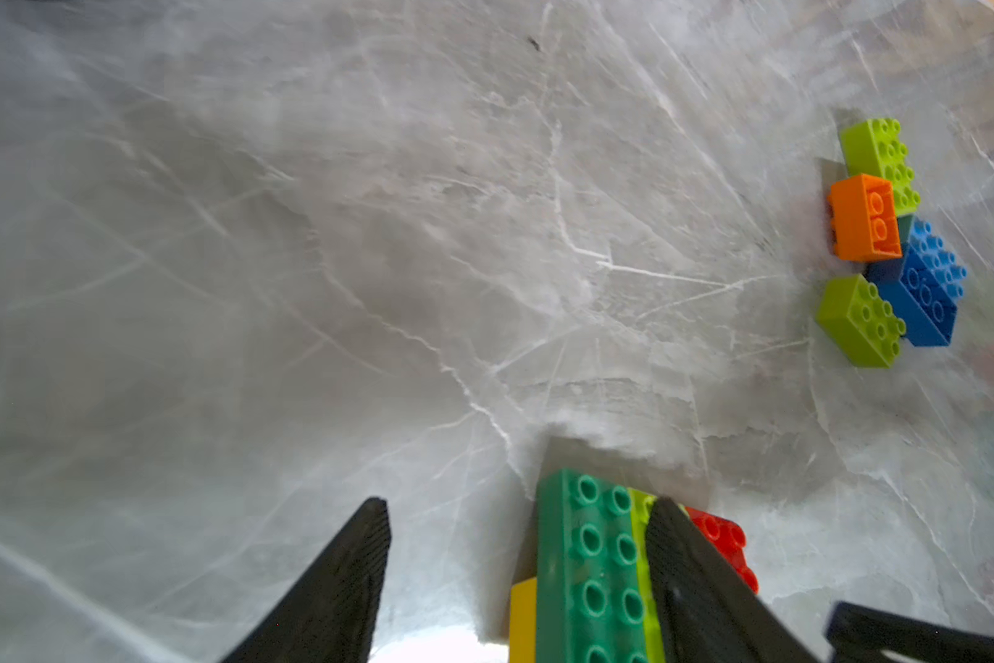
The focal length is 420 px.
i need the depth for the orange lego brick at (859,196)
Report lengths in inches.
10.4 inches
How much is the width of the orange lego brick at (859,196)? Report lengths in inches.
1.6 inches
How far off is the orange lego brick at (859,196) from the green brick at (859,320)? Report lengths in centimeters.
7.6 centimeters
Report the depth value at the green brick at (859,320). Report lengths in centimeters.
24.4 centimeters
